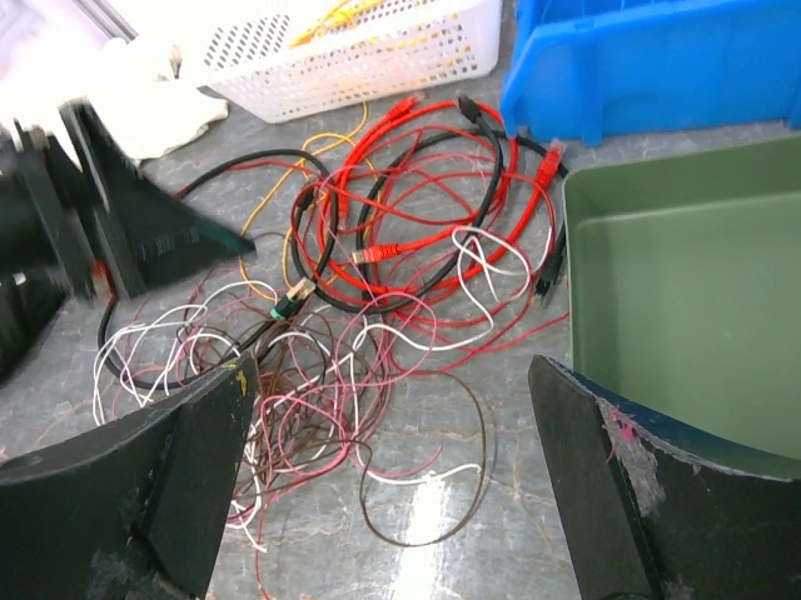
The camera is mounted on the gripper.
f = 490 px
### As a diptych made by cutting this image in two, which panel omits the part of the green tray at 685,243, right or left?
left

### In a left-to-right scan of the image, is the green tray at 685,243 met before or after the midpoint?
after

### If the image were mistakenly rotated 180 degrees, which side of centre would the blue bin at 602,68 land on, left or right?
left

